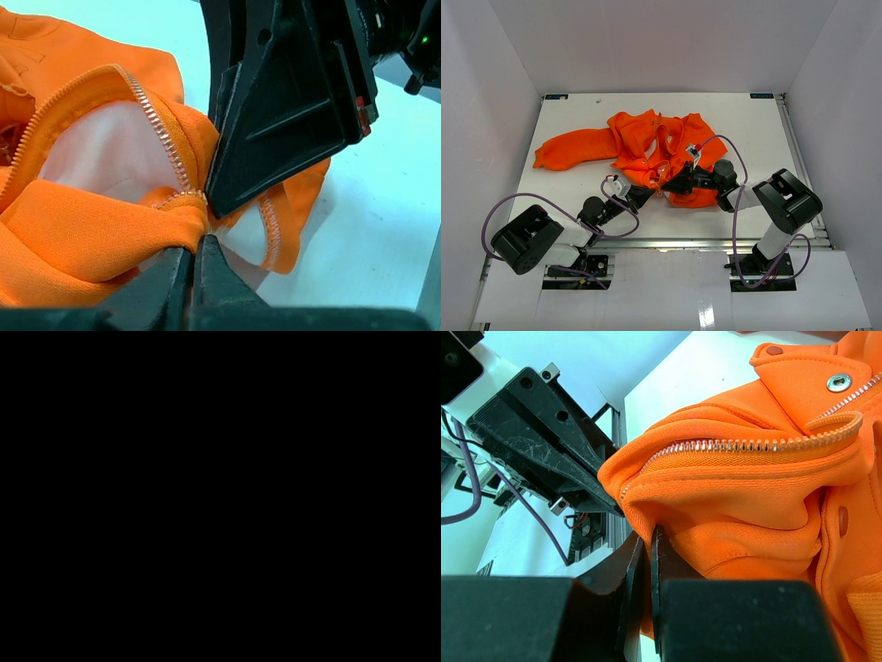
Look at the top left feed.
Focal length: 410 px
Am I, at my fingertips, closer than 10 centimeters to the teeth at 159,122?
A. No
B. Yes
B
